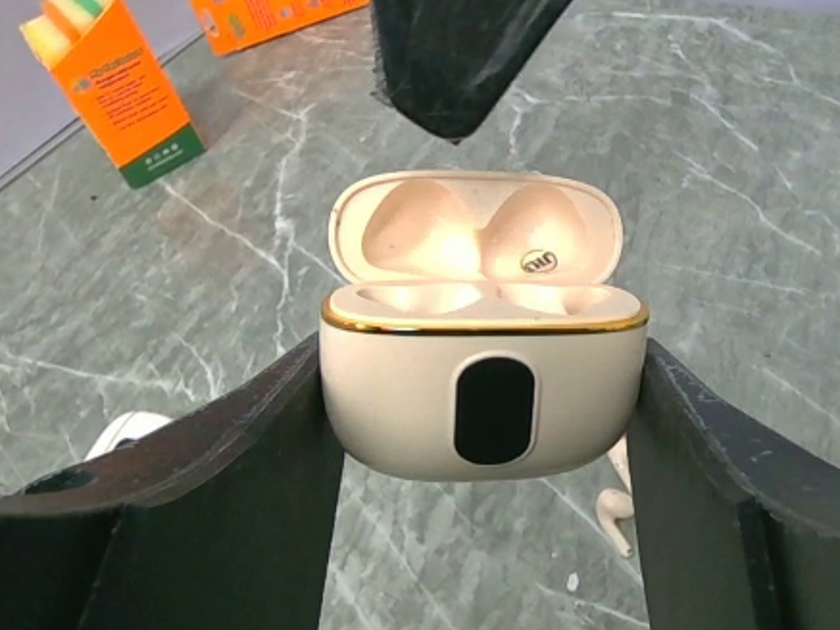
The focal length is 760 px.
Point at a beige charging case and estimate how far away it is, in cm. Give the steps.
Location: (481, 352)
Edges: (321, 325), (644, 325)
Size in pixels = 644 - 321 = 323 px
Real size ~ 5.1 cm
Depth = focal length * real size / size in pixels = 760 * 5.1 / 323 = 12.0 cm
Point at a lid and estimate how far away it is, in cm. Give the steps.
Location: (508, 227)
Edges: (331, 225), (621, 228)
Size in pixels = sqrt((621 - 331)**2 + (228 - 225)**2) = 290 px
Real size ~ 5.3 cm
Depth = focal length * real size / size in pixels = 760 * 5.3 / 290 = 13.9 cm
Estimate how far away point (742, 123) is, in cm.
54.9
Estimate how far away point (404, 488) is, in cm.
38.8
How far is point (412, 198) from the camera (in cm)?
13.8
